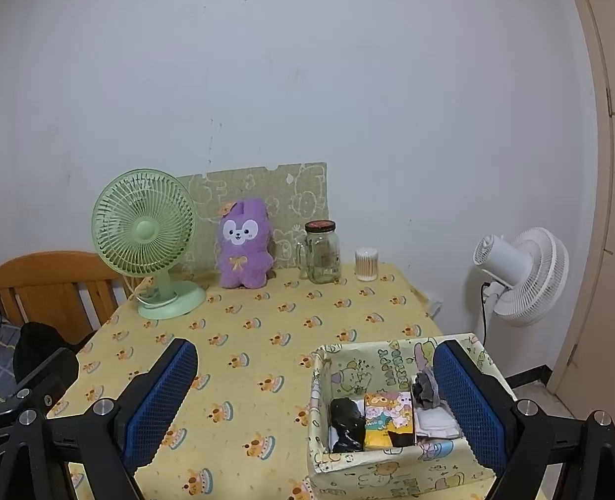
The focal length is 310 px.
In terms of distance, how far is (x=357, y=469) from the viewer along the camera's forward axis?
0.194 m

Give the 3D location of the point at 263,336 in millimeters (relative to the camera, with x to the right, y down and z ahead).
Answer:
(-82, 158, 543)

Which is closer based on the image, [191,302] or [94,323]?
[191,302]

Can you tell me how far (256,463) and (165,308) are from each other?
0.448m

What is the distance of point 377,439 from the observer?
9.37 inches

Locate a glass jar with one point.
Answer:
(321, 251)

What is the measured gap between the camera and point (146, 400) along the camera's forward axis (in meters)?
0.071

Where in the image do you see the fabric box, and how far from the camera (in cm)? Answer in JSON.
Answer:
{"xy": [366, 467], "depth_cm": 19.4}

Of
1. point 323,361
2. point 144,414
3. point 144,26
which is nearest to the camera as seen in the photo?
point 144,414

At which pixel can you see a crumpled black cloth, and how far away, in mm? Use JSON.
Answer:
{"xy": [346, 417], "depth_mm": 289}

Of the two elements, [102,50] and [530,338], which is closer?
[102,50]

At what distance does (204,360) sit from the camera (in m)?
0.477

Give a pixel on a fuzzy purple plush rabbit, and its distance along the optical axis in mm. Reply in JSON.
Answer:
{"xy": [245, 244], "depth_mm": 723}

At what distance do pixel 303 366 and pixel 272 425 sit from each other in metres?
0.124

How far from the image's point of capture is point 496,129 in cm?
73.8

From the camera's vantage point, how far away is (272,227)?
0.821 meters

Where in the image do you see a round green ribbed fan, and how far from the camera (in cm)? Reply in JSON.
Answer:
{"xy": [143, 224], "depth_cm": 51.0}

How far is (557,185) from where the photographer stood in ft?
2.591

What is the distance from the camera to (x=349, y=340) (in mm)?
507

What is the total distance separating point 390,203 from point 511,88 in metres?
0.563

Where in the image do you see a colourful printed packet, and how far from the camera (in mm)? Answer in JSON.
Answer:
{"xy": [388, 417], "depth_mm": 260}

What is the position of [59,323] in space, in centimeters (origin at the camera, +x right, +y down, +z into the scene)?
(-94.1, 27.0, 84.9)

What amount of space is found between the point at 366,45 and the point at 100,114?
2.551ft
